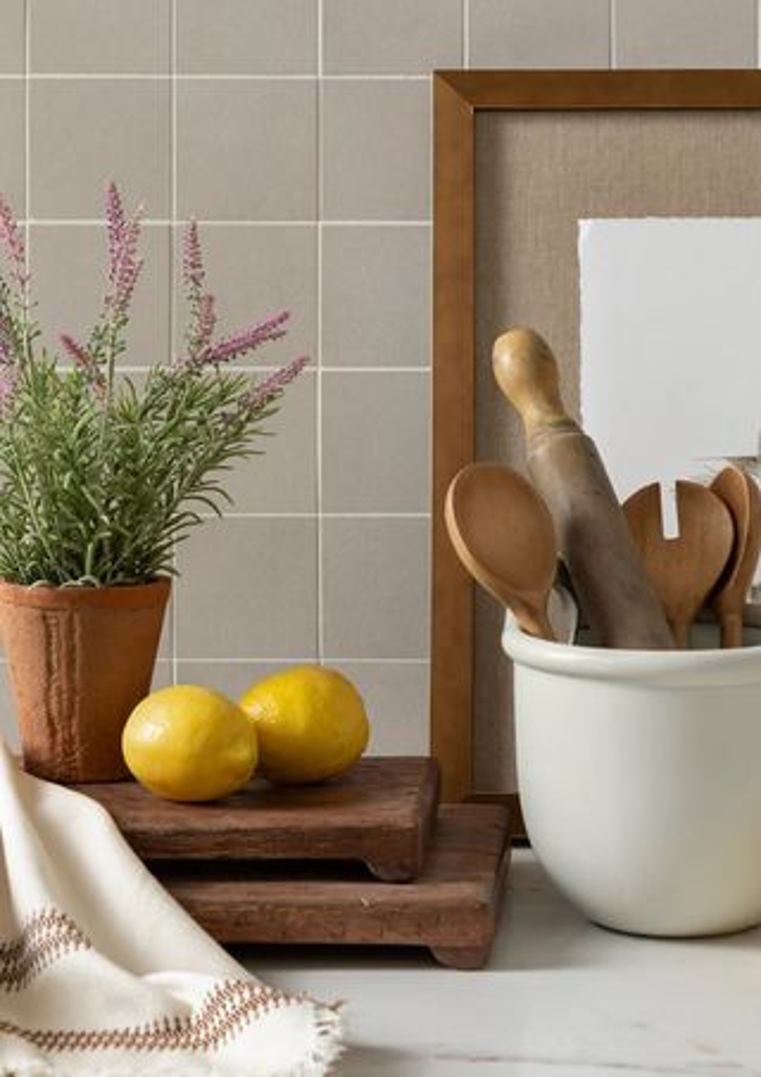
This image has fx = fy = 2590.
I want to know how far the wooden spoon at (x=505, y=540) is from the camera. In centimetres, please. Round it. Reply in plain English. Answer: Depth: 149cm.
More than 200cm between the camera and the wooden rolling pin at (x=579, y=500)? Answer: No
From where the camera is, is the spot at pixel (x=146, y=36) the more distant one compared to the yellow lemon at (x=189, y=745)? Answer: Yes
Depth reading at the spot at pixel (x=319, y=115)? In centimetres, please. Round it. Reply in plain English. Answer: Roughly 178cm from the viewpoint.
Work out how far the spot at pixel (x=533, y=127) is from the camera's viewpoint. In centimetres, please. Round it. Reply in plain English. Answer: Approximately 173cm.
How far is the spot at pixel (x=457, y=169) from where the picture was taken? In centimetres, please. Round it. Reply in plain English. Answer: The depth is 173cm.
need distance the wooden spoon at (x=505, y=540) to the yellow lemon at (x=189, y=745)
In centimetres, please. Round it. Reply in plain English. Answer: About 22cm.
How far is the spot at pixel (x=146, y=36) away from the wooden rolling pin at (x=579, y=500)? In centimetres, please. Round it. Reply in plain English. Answer: Somewhere around 50cm.
